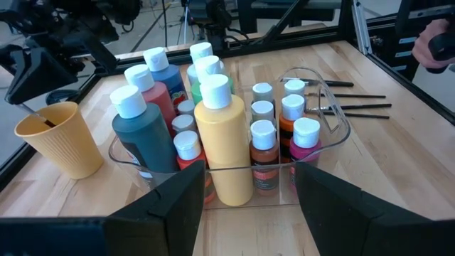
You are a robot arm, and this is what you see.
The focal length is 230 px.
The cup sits 31.5 cm from the gripper's fingertips.
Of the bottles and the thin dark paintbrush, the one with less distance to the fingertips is the bottles.
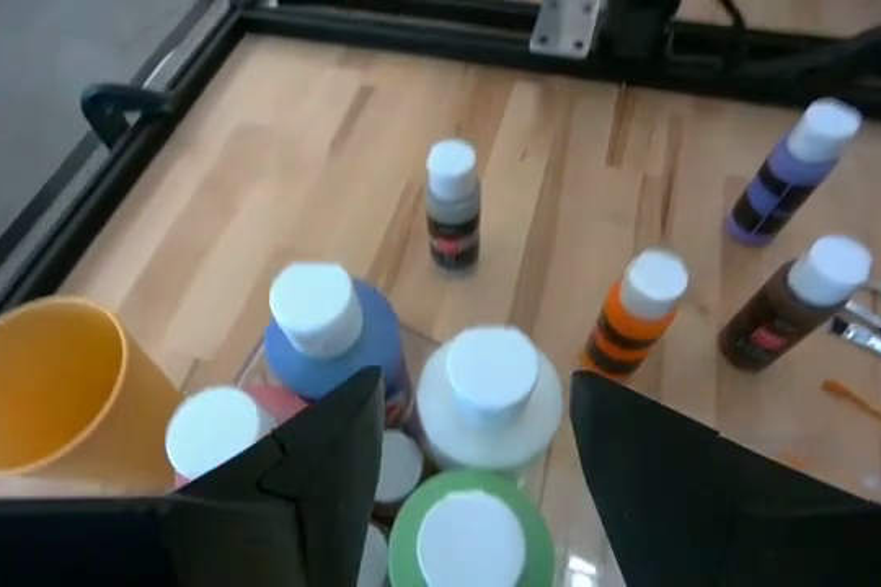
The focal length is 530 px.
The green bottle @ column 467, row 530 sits 4.4 cm from the gripper's fingertips.
